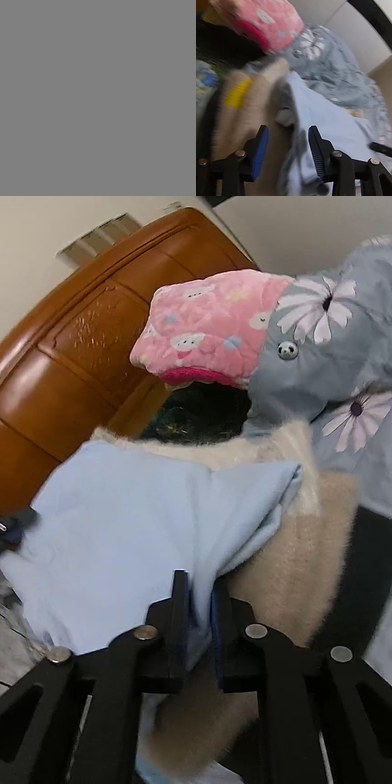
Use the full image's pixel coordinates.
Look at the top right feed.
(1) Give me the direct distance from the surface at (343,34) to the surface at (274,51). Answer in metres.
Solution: Approximately 1.415 m.
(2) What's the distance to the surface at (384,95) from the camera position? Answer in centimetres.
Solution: Approximately 243.5 cm.
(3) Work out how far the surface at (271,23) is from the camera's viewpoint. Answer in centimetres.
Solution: Approximately 42.1 cm.
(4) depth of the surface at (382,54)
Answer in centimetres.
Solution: Approximately 157.6 cm.
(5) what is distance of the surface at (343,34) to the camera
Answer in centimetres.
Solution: Approximately 148.2 cm.
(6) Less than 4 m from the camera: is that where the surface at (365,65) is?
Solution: Yes.
